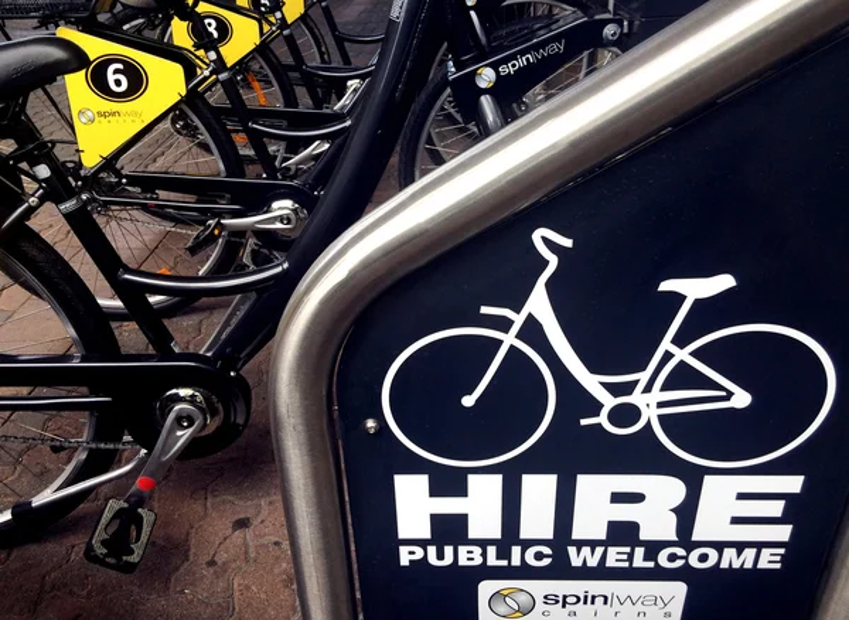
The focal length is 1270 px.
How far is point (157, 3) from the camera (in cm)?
176.5
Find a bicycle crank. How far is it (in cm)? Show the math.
Position in the image: (130, 510)
Opposite edges: (104, 565), (198, 394)
Size in pixels = √((198 - 104)² + (565 - 394)²) = 195 px
Physical size ≈ 22.0 cm
Depth = focal length × physical size / size in pixels = 1270 × 22.0 / 195 = 143.3 cm
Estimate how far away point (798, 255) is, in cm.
89.1
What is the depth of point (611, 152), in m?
0.861
